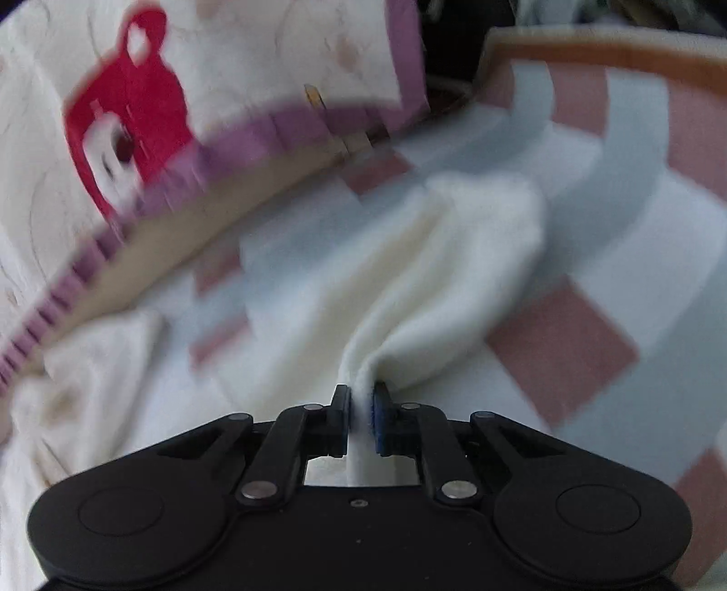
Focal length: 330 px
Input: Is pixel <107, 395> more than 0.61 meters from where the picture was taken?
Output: No
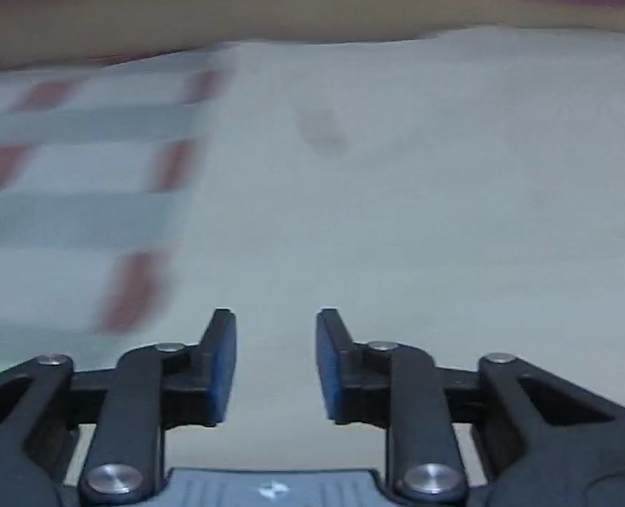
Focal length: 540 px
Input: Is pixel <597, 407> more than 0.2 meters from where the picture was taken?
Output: No
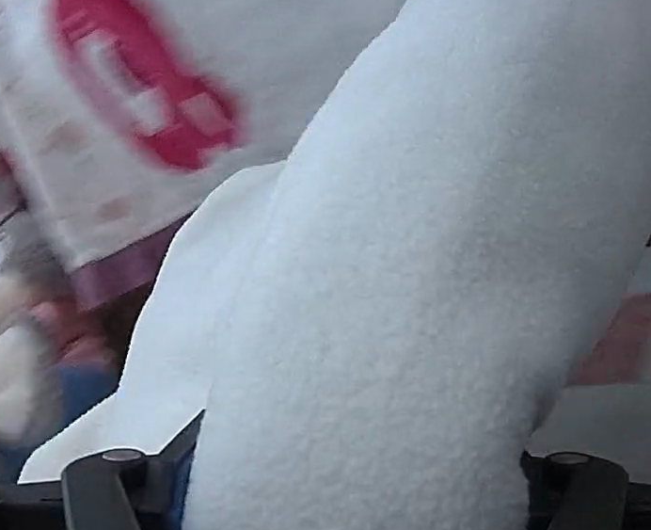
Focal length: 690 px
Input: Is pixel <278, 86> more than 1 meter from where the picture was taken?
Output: No
